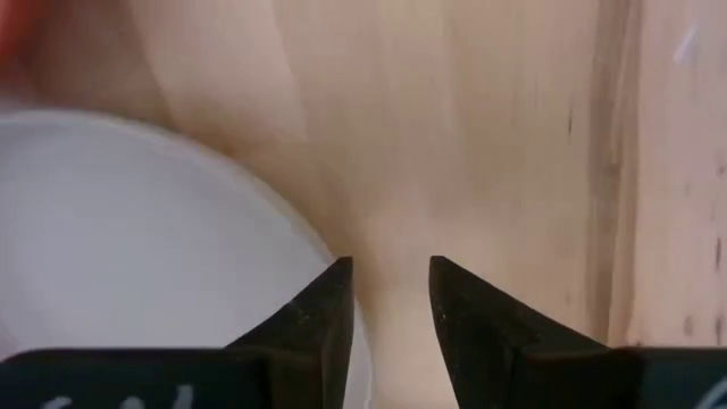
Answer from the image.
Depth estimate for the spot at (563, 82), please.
Approximately 9.7 centimeters
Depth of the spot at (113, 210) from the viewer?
Approximately 12.9 centimeters
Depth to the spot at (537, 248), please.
Approximately 11.7 centimeters
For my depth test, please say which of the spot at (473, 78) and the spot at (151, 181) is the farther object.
The spot at (151, 181)
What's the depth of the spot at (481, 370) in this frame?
Approximately 7.3 centimeters
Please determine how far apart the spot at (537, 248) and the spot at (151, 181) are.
Approximately 12.8 centimeters
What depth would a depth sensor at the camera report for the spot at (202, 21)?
Approximately 10.4 centimeters
